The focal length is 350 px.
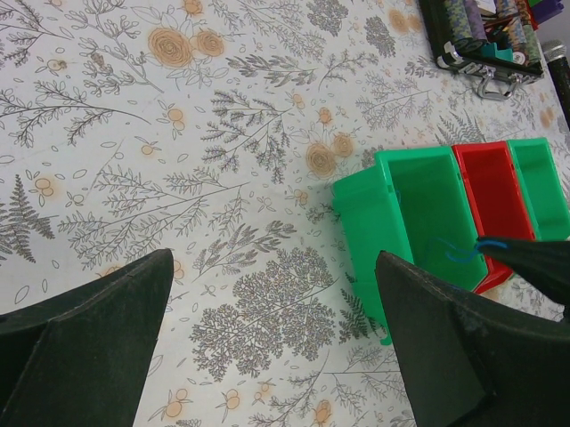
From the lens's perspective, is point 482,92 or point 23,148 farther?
point 482,92

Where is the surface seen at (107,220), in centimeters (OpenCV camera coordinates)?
(-12.8, 0.3, 26.1)

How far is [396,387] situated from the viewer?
37.2cm

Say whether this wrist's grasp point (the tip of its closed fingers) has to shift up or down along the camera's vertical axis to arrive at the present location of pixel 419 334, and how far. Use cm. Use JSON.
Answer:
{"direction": "down", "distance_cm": 1.8}

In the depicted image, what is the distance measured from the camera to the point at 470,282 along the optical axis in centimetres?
36.7

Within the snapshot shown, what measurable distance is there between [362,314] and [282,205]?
144mm

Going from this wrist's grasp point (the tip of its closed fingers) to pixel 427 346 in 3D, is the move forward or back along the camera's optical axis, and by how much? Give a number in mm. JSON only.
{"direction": "back", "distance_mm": 50}

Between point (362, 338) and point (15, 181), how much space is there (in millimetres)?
330

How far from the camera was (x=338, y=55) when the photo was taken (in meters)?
0.426

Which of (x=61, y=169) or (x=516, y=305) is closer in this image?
(x=61, y=169)

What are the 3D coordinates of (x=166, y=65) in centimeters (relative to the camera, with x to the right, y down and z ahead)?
(-9.9, -13.5, 30.9)

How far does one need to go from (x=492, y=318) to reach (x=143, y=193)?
0.257m

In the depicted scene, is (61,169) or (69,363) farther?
(61,169)

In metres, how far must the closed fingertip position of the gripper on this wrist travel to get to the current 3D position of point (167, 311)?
0.157

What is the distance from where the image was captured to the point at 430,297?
9.7 centimetres

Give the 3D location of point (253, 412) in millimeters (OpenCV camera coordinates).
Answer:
(-21, 163, 289)

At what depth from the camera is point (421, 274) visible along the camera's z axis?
0.112m

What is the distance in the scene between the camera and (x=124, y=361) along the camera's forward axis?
0.103 meters

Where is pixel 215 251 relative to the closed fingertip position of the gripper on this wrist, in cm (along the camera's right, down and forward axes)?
(-5.2, 1.2, 15.0)

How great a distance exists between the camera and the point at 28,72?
0.253 meters

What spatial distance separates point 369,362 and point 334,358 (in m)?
0.046

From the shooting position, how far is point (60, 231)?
0.801ft

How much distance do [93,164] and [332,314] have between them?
25.3cm

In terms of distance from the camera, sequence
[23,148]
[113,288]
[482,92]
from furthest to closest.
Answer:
[482,92]
[23,148]
[113,288]

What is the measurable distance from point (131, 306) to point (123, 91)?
23.5 centimetres

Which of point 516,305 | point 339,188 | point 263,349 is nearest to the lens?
point 263,349

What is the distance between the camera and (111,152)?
0.272 metres
